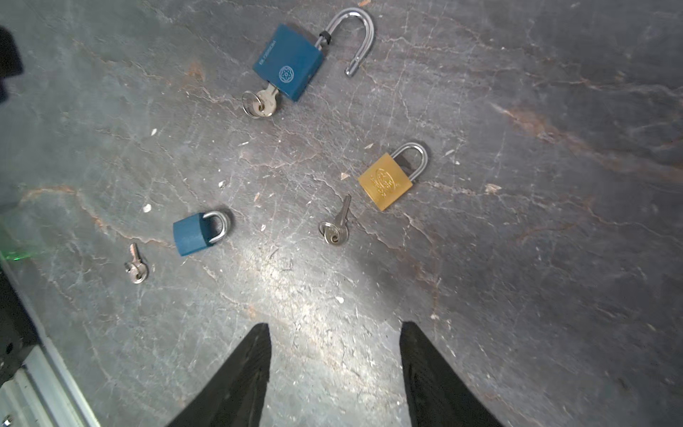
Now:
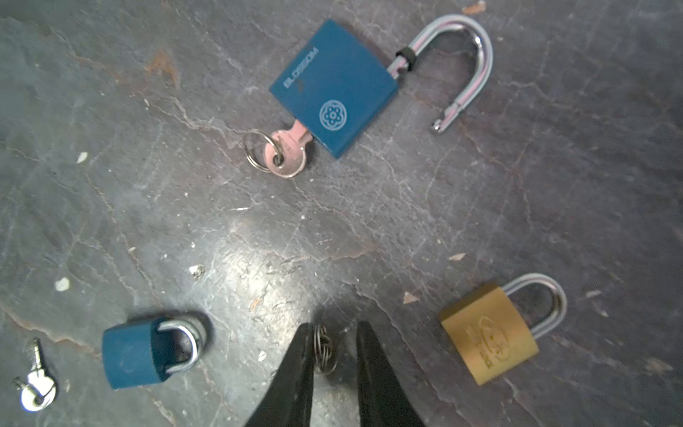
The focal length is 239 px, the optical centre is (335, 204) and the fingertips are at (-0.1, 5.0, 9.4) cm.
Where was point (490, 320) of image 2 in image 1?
[382, 169]
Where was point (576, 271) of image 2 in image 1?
[438, 141]
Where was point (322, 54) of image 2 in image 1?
[278, 43]
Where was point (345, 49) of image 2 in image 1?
[291, 38]
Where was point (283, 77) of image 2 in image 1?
[259, 59]
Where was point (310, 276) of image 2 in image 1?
[286, 174]
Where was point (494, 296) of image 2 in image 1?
[384, 157]
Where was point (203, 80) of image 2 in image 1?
[218, 73]
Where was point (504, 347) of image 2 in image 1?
[391, 184]
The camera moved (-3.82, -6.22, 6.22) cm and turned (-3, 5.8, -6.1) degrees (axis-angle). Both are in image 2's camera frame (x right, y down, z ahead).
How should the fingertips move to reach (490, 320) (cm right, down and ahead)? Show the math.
In image 1: (382, 169)
Lens distortion: small
Without the rotation = (382, 169) rotated by (3, -5.8, 6.1) degrees = (362, 161)
Parallax in y = 161 - 320 = -159 px
Pixels from centre = 161 - 204 = -43 px
Depth = (focal length · move down - pixels from centre · move ahead) / parallax = (239 · (-6.22) - (-43) · 6.22) / (-159) = (-1486.58 - (-267.46)) / (-159) = -1219.12 / (-159) = 7.7 cm
Right of the camera ≈ 5.0 cm
Down from the camera ≈ 3.5 cm
Offset = (right, down, depth) - fingertips = (5.0, 3.5, 7.7) - (-0.1, 5.0, 9.4) = (5.1, -1.5, -1.7) cm
Would closing now pinch that exact spot? no
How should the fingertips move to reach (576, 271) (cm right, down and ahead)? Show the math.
In image 1: (438, 141)
Lens distortion: small
Without the rotation = (438, 141) rotated by (3, -5.8, 6.1) degrees = (418, 140)
Parallax in x = 418 - 576 = -158 px
Pixels from centre = 418 - 335 = 83 px
Depth = (focal length · move right - pixels from centre · move ahead) / parallax = (239 · (-3.82) - 83 · 6.22) / (-158) = (-912.98 - 516.26) / (-158) = -1429.24 / (-158) = 9.0 cm
Right of the camera = (x - centre x) · depth / focal length = (576 - 335) · 9.0 / 239 = 9.1 cm
Down from the camera = (y - centre y) · depth / focal length = (271 - 204) · 9.0 / 239 = 2.5 cm
Offset = (right, down, depth) - fingertips = (9.1, 2.5, 9.0) - (-0.1, 5.0, 9.4) = (9.2, -2.5, -0.4) cm
Would closing now pinch that exact spot? no
